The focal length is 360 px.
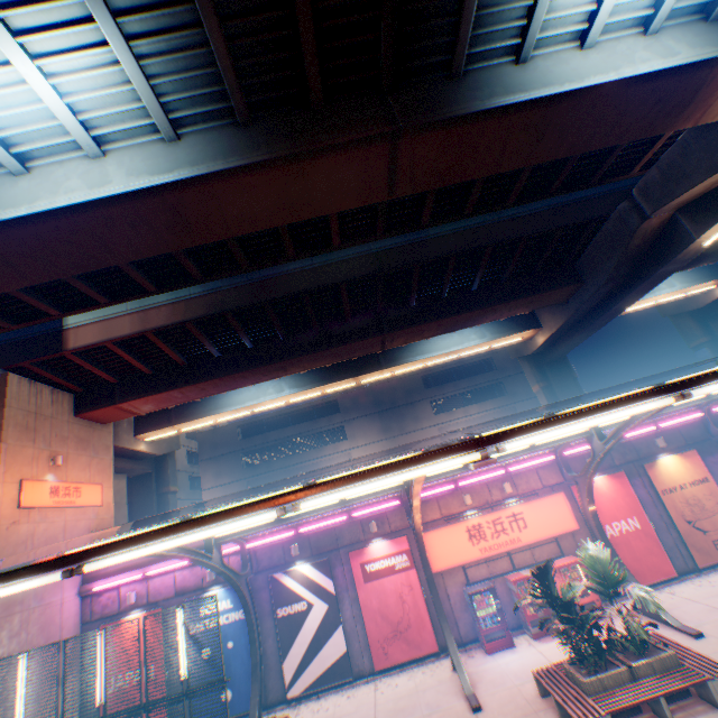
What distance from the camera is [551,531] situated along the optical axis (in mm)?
15531

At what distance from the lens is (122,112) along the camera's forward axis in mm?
7898

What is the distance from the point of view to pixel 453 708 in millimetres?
10875

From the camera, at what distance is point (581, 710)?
8453mm

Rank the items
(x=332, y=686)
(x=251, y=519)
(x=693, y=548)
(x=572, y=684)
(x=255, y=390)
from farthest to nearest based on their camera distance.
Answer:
(x=255, y=390) > (x=693, y=548) > (x=332, y=686) > (x=572, y=684) > (x=251, y=519)

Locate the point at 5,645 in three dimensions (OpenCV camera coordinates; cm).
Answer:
(-1195, 968, 1212)

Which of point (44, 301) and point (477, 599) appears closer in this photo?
point (44, 301)

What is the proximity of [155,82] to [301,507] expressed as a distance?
9054 millimetres

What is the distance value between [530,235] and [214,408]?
20.6m

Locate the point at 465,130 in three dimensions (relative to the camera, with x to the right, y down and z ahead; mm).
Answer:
(2619, -5639, 8867)

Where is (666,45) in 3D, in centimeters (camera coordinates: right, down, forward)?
(778, -792, 907)

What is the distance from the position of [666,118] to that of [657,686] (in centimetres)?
1478

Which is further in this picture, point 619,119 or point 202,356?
point 202,356

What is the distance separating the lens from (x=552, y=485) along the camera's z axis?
53.9 feet

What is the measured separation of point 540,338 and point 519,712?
67.2 feet

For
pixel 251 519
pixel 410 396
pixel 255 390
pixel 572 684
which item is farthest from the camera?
pixel 410 396

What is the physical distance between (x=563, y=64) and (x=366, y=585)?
61.2 ft

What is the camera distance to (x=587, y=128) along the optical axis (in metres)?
9.81

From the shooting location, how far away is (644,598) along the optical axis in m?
9.19

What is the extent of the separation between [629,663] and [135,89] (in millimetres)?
17768

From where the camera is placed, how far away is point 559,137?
32.3 ft

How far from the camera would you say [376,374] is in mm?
24297

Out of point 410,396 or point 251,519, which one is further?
point 410,396
